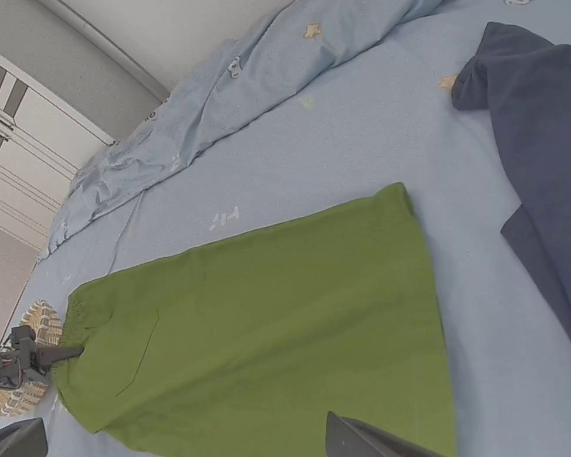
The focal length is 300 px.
(1) From where the camera stands, is point <210, 162> or point <85, 82> closer? Reply in plain English.
Solution: The nearer one is point <210, 162>.
(2) What's the camera depth reading for point <231, 6>, in inches? Reply in plain English.
Solution: It's about 49.6 inches away.
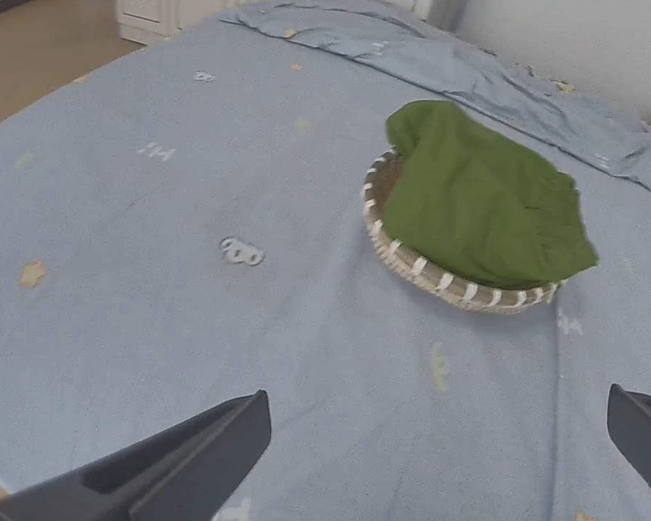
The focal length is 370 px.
(3) From where the camera stands, is point <151, 267> or point <572, 439> closer? Reply in plain English.
Solution: The nearer one is point <572, 439>.
(4) What's the camera depth reading for point <258, 177>, in inches? Reply in plain English.
Solution: It's about 20.4 inches away.
